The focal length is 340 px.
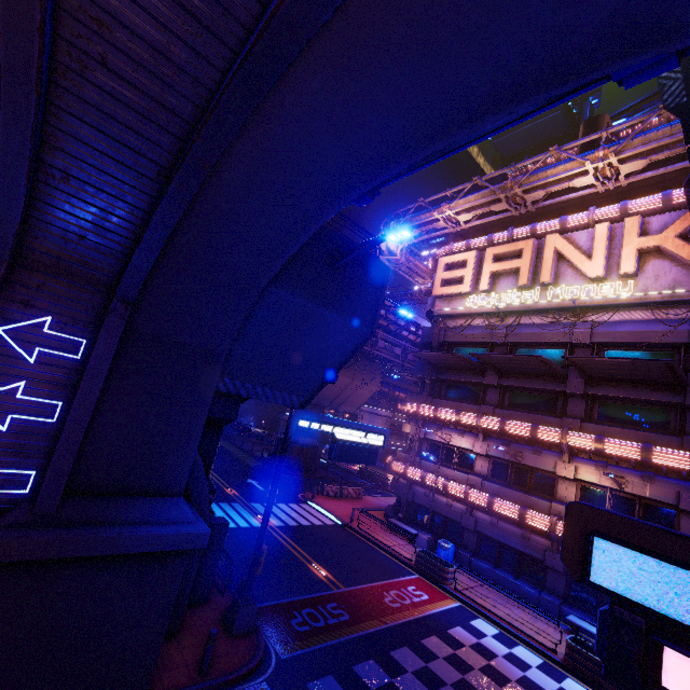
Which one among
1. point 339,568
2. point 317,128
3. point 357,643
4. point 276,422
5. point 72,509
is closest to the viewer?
point 317,128

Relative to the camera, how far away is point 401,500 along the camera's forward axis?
2597cm

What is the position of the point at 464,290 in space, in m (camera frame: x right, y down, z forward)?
(8.85, -4.05, 25.64)

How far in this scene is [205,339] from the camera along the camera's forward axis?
30.2 ft

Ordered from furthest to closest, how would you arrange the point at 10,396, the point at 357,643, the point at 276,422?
the point at 276,422 > the point at 357,643 > the point at 10,396

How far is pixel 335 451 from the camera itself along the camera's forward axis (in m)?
13.7

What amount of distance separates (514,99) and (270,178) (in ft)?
13.8

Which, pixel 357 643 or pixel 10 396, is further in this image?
pixel 357 643

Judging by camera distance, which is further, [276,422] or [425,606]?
[276,422]

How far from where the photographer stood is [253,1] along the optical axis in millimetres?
3494

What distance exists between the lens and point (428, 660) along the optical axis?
40.4 feet

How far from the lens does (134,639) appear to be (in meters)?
7.99

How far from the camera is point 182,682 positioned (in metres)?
8.84

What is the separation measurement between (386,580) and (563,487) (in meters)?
11.0

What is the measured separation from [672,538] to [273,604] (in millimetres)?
14037

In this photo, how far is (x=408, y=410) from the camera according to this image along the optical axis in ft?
91.0

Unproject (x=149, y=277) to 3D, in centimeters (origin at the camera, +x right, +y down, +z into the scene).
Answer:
(-450, -155, 794)

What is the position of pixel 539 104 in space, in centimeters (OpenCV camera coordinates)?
(286, -355, 508)

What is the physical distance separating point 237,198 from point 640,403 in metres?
21.6

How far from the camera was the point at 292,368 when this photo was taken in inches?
511

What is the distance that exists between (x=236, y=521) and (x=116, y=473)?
14.5m

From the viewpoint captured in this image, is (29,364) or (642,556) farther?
(29,364)

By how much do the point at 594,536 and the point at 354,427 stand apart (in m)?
10.6
